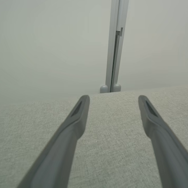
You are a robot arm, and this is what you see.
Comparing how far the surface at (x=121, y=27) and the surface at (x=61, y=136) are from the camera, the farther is the surface at (x=121, y=27).
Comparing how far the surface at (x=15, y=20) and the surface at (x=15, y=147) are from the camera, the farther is the surface at (x=15, y=20).
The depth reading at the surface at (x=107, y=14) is 18.9 inches.
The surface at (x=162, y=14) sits 20.0 inches from the camera.
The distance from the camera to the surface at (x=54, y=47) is 20.2 inches.
